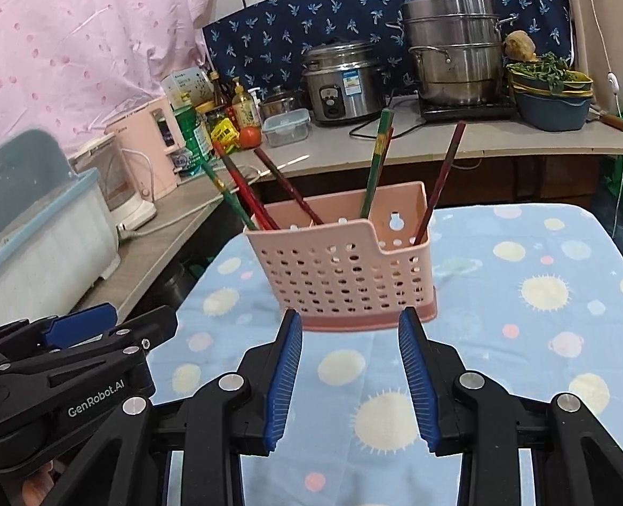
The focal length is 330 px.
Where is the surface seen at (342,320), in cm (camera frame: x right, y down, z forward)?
(3.4, 7.8, 37.6)

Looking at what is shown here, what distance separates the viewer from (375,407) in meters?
0.290

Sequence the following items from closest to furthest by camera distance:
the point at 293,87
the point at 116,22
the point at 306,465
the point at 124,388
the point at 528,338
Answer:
the point at 124,388, the point at 306,465, the point at 528,338, the point at 116,22, the point at 293,87

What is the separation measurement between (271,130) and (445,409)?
957 mm

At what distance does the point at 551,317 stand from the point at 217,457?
0.367m

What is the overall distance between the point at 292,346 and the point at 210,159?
964 millimetres

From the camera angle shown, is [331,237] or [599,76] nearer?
[331,237]

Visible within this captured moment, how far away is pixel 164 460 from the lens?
0.069 metres

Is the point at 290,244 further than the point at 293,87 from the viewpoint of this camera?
No

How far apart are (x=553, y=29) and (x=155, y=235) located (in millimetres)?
1312

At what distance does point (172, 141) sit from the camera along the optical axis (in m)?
0.840

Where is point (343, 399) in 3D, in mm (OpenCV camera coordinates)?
(29, 147, 308)

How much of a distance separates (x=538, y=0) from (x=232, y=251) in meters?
1.224

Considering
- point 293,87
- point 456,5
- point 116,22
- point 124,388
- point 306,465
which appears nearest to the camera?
point 124,388

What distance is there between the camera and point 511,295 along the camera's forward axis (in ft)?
1.108

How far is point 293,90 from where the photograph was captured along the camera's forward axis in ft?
3.764

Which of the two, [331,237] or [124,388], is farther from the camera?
[331,237]

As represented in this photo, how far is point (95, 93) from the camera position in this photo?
711 mm

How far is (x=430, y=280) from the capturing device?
1.083 ft

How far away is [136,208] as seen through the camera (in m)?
0.697

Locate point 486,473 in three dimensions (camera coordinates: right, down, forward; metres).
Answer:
(0.032, 0.044, 0.047)

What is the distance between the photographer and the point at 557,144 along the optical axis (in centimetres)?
56.7

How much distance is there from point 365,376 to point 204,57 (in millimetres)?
1401
